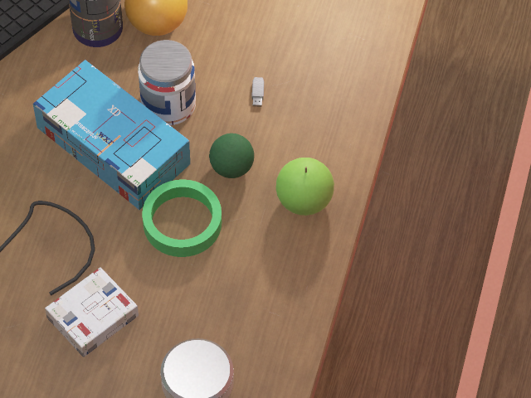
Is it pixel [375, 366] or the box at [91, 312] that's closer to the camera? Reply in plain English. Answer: Of pixel [375, 366] and the box at [91, 312], the one in front from the camera's view is the box at [91, 312].
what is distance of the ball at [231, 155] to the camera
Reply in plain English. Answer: The range from the camera to the ball at [231, 155] is 217 centimeters.
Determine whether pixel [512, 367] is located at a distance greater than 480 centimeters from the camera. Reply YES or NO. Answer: NO.
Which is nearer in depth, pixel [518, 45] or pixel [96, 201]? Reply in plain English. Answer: Looking at pixel [518, 45] and pixel [96, 201], the camera sits closer to pixel [96, 201].
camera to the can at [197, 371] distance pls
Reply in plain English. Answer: In this image, the depth of the can at [197, 371] is roughly 204 centimeters.
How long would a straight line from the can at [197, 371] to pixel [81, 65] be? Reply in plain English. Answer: Straight-line distance, the can at [197, 371] to pixel [81, 65]: 45 centimeters.
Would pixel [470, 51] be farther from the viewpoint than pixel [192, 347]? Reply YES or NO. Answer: YES.
